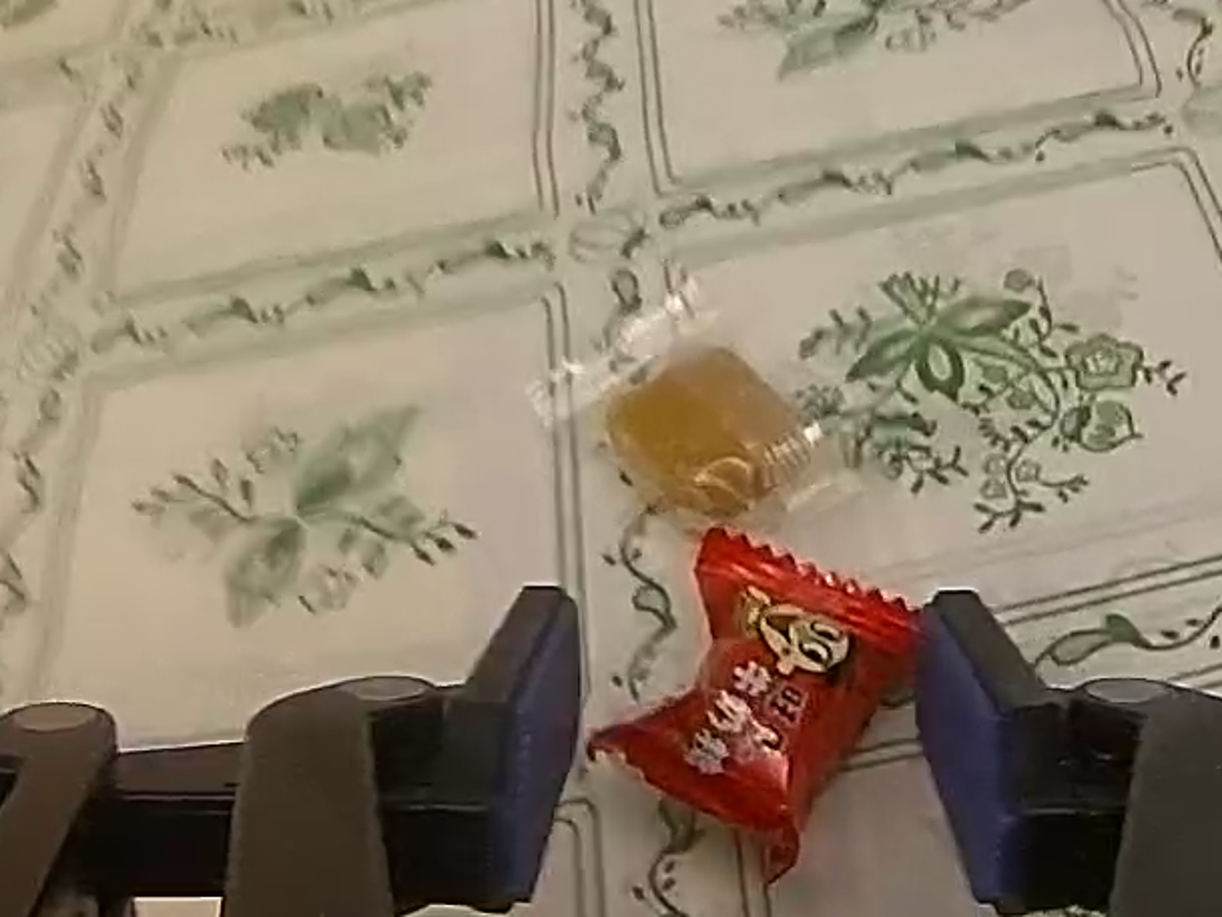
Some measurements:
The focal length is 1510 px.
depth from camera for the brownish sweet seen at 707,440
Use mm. 199
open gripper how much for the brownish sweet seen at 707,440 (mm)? 23
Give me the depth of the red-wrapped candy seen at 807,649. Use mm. 169
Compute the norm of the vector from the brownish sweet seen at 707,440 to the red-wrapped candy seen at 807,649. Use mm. 39
